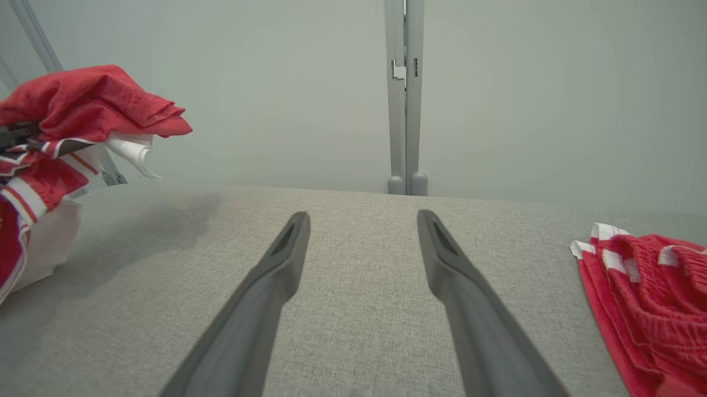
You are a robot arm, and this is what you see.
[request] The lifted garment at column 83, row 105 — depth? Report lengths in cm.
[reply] 22.3 centimeters or so.
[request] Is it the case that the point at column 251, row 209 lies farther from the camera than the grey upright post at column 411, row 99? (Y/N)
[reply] N
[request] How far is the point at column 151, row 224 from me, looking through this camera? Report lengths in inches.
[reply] The depth is 13.8 inches.
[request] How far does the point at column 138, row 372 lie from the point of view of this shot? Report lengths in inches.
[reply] 7.2 inches or so.
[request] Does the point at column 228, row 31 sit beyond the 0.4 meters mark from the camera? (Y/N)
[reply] Y
